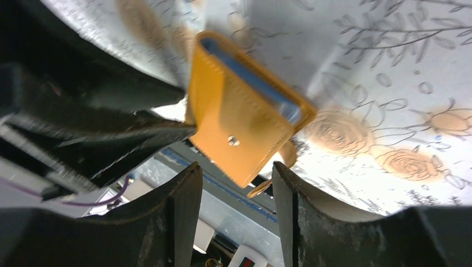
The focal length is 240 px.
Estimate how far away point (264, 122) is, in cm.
12.6
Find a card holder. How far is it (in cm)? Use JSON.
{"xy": [248, 112], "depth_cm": 13.0}
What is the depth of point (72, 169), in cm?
12.5
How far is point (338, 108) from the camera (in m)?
0.129
